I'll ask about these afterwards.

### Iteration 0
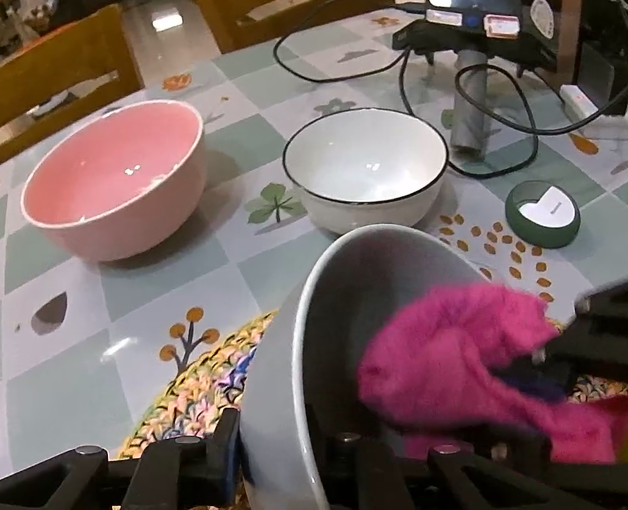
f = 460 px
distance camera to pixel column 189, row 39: 2952 mm

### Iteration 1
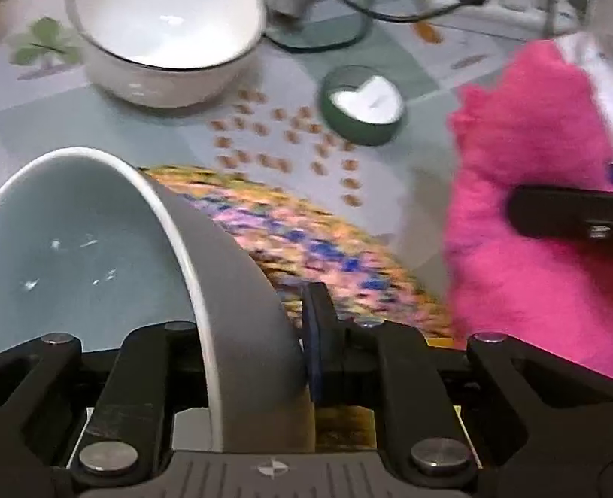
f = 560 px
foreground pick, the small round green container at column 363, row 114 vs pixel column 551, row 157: Pixel column 551, row 157
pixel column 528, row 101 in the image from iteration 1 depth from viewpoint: 192 mm

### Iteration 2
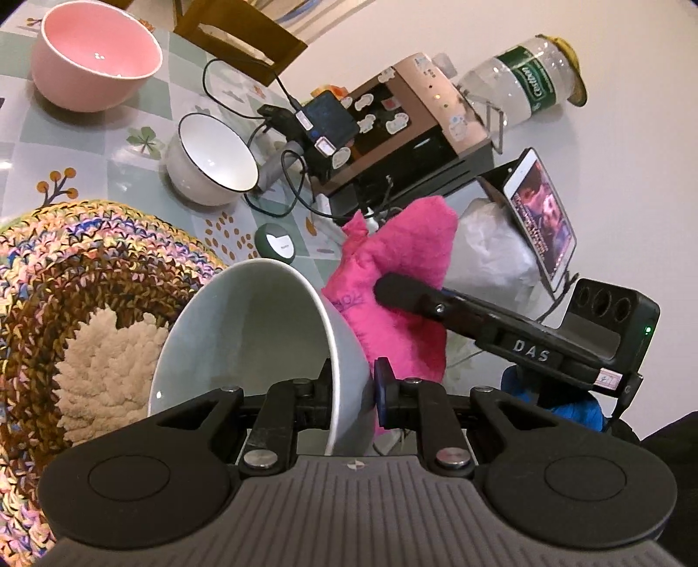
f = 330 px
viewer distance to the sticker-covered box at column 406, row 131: 532 mm
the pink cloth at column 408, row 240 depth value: 197 mm
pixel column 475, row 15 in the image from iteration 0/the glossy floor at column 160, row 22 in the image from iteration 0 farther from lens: The glossy floor at column 160, row 22 in the image from iteration 0
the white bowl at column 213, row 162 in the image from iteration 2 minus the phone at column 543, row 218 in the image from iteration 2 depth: -125 mm

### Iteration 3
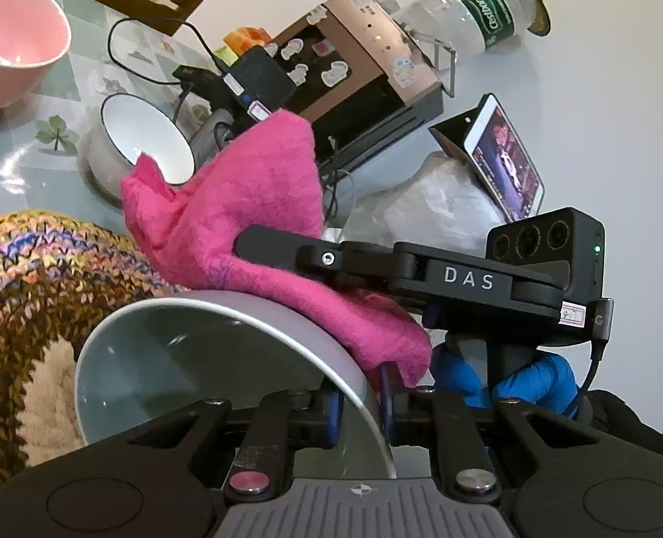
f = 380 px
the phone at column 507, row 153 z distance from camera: 523 mm
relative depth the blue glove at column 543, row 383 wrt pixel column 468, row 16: -383 mm

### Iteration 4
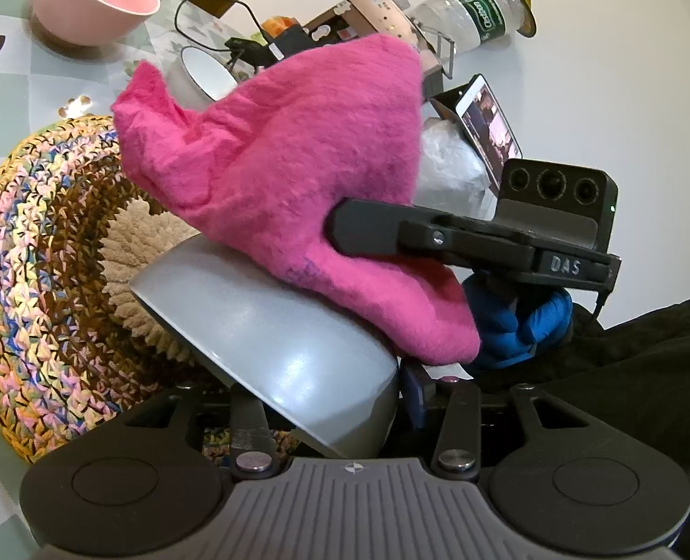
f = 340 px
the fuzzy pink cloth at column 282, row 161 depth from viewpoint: 98 mm
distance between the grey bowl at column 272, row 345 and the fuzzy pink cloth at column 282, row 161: 55 mm
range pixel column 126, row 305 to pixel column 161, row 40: 445 mm
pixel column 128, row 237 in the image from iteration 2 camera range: 223 mm
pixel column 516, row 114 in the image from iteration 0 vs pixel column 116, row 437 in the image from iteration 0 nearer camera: Pixel column 116, row 437 in the image from iteration 0
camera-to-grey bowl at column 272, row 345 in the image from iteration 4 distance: 99 mm
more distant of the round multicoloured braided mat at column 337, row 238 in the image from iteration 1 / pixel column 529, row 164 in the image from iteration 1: The round multicoloured braided mat at column 337, row 238 in the image from iteration 1
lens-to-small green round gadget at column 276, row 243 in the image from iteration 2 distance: 399 mm
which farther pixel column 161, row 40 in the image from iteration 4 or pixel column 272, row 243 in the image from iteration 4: Pixel column 161, row 40 in the image from iteration 4
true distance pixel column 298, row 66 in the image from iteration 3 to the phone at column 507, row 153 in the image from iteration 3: 385 mm
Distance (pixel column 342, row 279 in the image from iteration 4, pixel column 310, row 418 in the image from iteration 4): 45 mm
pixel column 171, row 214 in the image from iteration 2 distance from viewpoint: 288 mm
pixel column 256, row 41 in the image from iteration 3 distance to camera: 804 mm
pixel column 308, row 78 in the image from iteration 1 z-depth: 382 mm
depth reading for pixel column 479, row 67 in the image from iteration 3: 720 mm
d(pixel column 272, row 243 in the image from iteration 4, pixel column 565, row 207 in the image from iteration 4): 197 mm
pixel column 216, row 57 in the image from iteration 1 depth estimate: 335 mm
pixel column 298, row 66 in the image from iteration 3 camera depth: 610 mm
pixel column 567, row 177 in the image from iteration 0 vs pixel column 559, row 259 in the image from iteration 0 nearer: Pixel column 559, row 259 in the image from iteration 0
